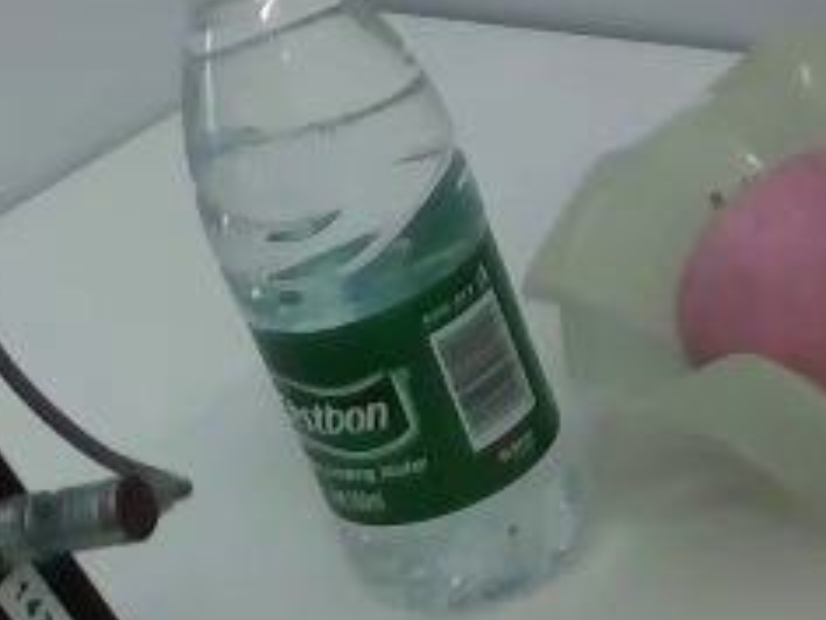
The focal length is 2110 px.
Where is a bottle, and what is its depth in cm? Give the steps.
Location: (344, 211)
Endpoints: (226, 273), (470, 177)
Span in pixels = sqrt((470 - 226)**2 + (273 - 177)**2) = 262 px
Actual span ~ 5.7 cm
Distance from the camera = focal length * actual span / span in pixels = 2110 * 5.7 / 262 = 45.9 cm
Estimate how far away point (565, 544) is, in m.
0.501
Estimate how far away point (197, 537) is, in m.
0.593
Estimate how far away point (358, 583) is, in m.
0.536
